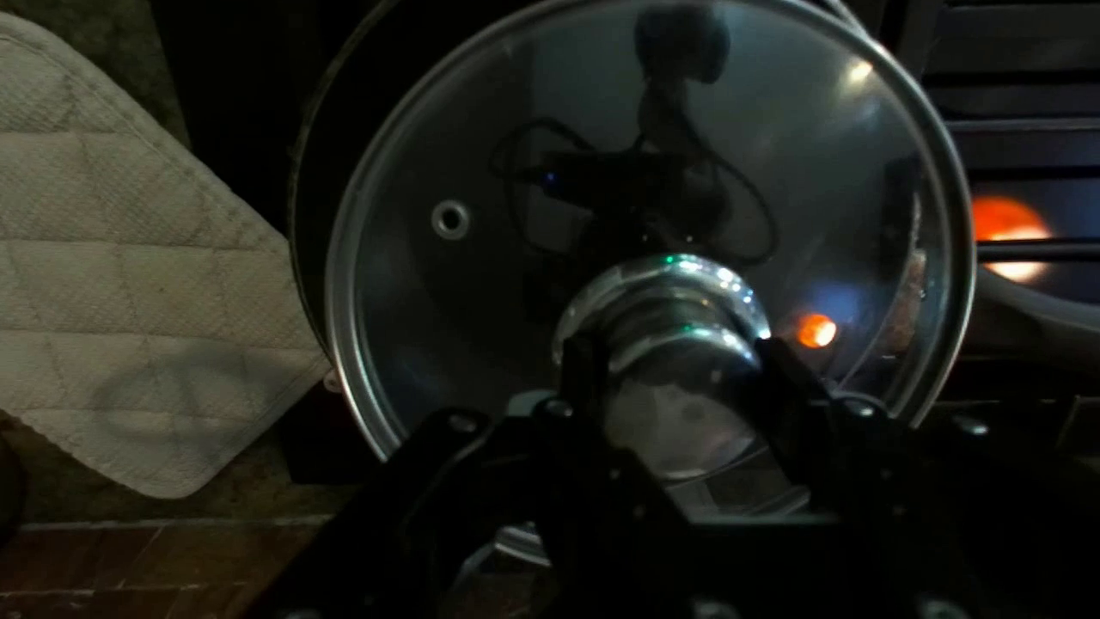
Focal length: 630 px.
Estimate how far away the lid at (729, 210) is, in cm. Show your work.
Physical size ≈ 17.8 cm
Edges: (332, 239), (965, 193)
Apparent size = √((965 - 332)² + (239 - 193)²) = 635 px
Distance from the camera = focal length · physical size / apparent size = 630 · 17.8 / 635 = 17.7 cm
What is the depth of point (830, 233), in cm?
18.5
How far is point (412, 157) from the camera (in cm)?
17.1
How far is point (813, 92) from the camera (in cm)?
16.9
